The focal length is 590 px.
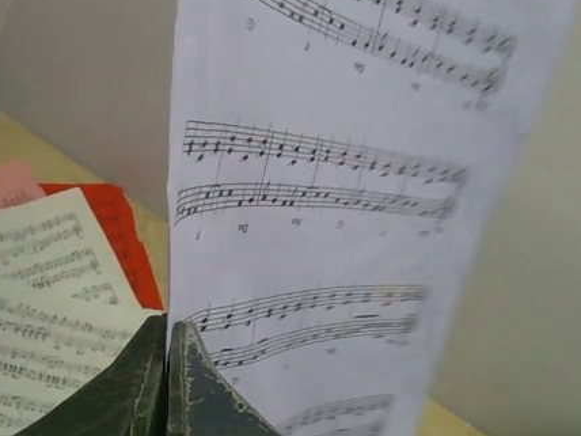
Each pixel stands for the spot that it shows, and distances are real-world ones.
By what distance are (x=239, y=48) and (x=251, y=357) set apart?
0.310 feet

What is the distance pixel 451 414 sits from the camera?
2.577 ft

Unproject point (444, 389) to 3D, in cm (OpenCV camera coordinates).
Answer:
(19.0, 21.6, 76.7)

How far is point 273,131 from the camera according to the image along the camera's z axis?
0.156 metres

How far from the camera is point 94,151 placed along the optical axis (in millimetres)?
625

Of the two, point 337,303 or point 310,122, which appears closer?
point 310,122

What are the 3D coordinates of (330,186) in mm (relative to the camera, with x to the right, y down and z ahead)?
(11, -9, 181)

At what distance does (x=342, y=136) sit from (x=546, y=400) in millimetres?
687

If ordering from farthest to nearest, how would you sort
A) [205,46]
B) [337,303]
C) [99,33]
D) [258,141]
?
[99,33] > [337,303] > [258,141] > [205,46]

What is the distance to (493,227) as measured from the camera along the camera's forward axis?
0.614 meters

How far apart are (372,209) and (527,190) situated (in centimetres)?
43.0

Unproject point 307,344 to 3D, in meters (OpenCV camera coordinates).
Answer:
(0.005, 0.043, 0.204)

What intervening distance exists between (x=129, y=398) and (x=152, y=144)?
54.9 centimetres

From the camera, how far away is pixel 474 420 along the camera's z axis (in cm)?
79.4

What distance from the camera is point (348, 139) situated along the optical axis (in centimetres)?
17.8

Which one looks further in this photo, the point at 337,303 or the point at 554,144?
the point at 554,144

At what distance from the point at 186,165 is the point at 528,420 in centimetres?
76.3

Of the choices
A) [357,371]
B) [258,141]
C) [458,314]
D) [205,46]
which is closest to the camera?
[205,46]

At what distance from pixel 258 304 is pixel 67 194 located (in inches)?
18.50

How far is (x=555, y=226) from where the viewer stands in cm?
60.4

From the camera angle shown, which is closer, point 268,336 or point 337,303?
point 268,336

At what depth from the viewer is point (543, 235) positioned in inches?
24.15

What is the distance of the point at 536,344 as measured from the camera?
0.701 meters
